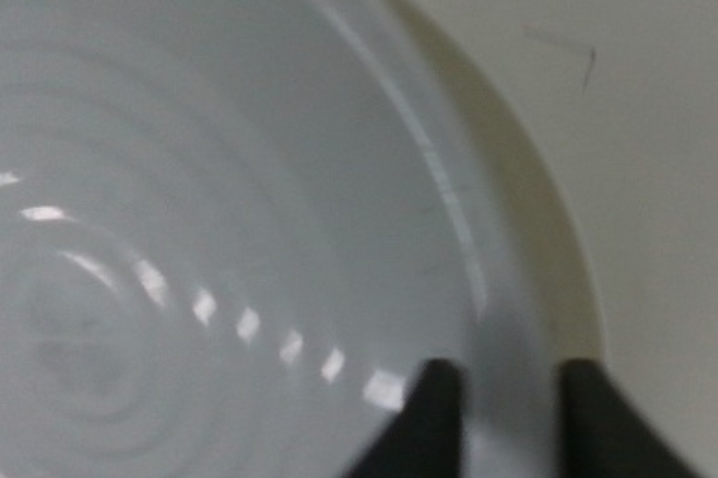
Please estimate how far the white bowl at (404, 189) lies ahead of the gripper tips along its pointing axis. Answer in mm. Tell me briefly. Approx. 32 millimetres.
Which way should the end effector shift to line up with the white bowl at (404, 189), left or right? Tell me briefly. Left for the white bowl at (404, 189).
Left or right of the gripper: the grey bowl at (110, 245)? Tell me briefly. Left for the grey bowl at (110, 245).
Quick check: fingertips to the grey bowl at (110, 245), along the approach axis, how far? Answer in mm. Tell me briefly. Close to 40 millimetres.
